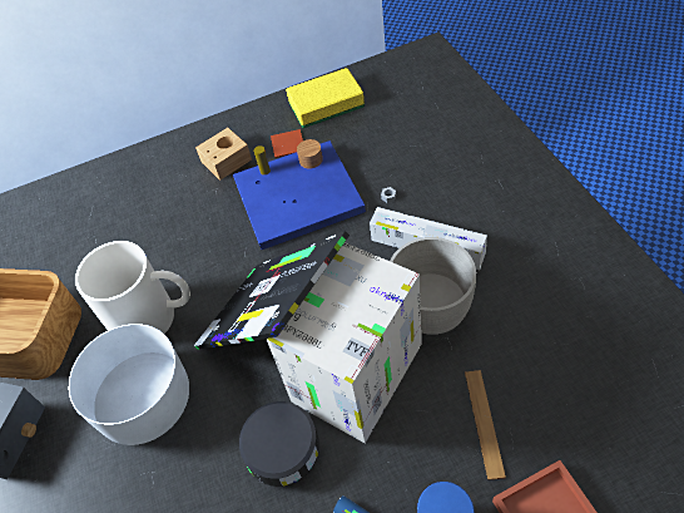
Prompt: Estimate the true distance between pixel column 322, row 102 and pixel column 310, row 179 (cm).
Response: 15.2

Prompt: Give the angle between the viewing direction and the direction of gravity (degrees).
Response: 36

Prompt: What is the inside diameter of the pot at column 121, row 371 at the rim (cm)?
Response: 12.1

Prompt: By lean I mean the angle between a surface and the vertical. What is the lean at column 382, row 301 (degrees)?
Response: 90

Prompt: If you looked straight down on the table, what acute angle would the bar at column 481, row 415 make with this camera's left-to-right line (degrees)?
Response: 85

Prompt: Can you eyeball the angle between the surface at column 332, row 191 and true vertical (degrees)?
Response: 90

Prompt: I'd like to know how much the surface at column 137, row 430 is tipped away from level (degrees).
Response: 88

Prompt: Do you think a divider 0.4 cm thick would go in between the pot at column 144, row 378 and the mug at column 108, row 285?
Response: Yep.

